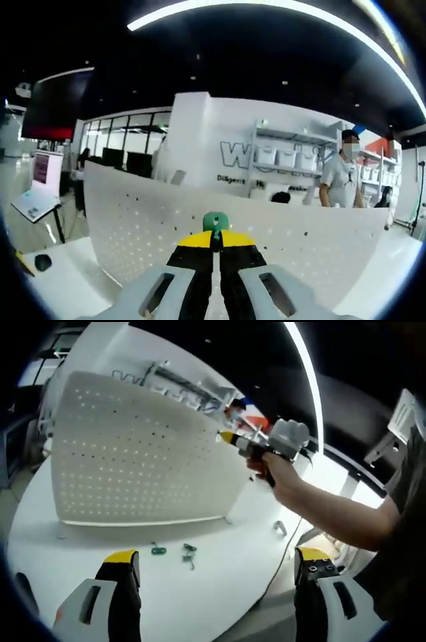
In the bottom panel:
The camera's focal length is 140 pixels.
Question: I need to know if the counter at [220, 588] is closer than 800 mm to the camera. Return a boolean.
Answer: true

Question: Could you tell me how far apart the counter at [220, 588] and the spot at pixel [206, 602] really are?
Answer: 67 mm

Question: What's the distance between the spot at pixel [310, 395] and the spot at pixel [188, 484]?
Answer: 3136 mm

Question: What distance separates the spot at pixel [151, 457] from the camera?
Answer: 312 mm

